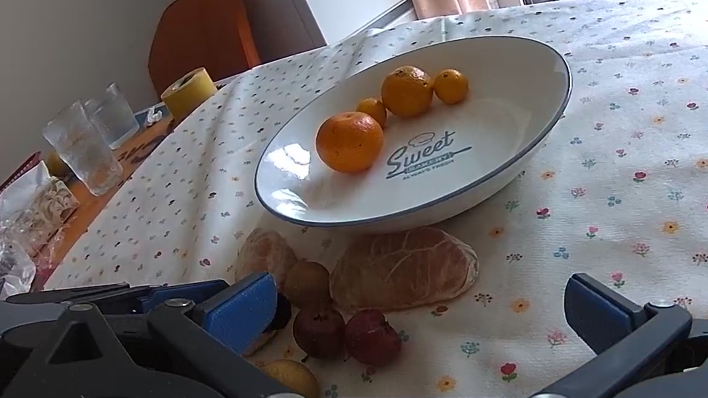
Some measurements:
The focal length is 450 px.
### If the large orange at [350, 137] tows the yellow tape roll behind it, which way is the pair heading in the image, right or left?
Right.

### If the large orange at [350, 137] were knocked directly away from the yellow tape roll, would it slide toward the right or left edge of the picture?
Right.

